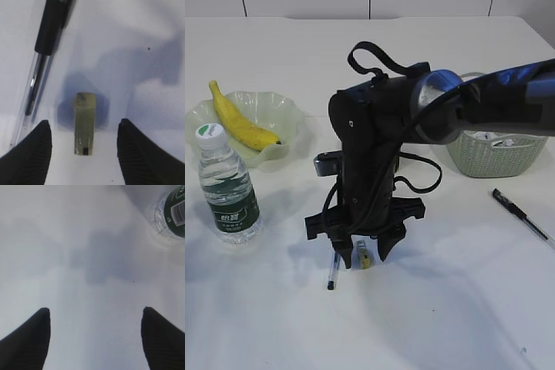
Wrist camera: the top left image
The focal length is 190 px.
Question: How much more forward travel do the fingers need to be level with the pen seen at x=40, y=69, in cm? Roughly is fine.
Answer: 1 cm

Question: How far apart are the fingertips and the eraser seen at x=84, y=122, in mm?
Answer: 13 mm

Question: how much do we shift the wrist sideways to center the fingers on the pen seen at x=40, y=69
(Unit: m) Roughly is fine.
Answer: left 0.03 m

